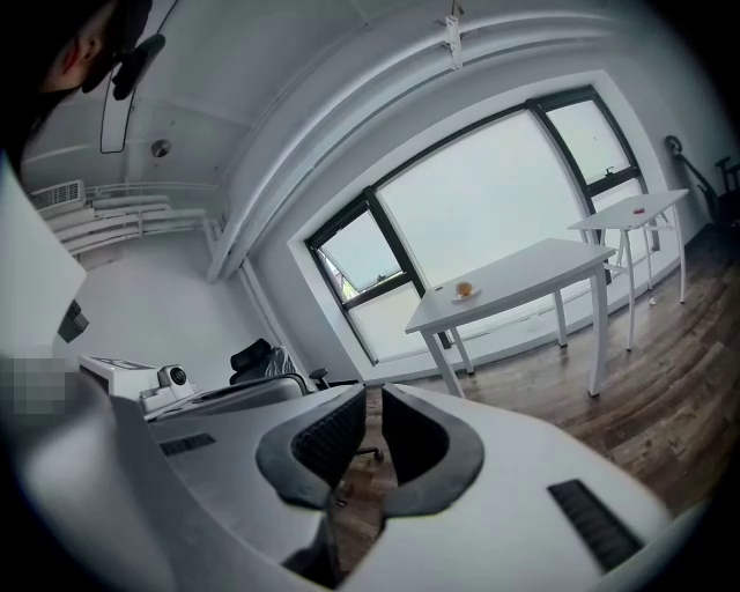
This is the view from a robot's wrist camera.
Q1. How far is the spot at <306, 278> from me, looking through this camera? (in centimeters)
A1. Somewhere near 171.2 centimeters.

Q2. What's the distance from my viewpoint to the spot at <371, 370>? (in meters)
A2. 1.935 meters or so.

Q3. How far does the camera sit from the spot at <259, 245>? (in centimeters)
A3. 181.3 centimeters from the camera.

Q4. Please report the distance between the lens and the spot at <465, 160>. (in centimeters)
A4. The camera is 109.7 centimeters from the spot at <465, 160>.

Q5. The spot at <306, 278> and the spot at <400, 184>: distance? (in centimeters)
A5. approx 126.0 centimeters

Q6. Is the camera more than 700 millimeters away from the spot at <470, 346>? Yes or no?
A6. yes

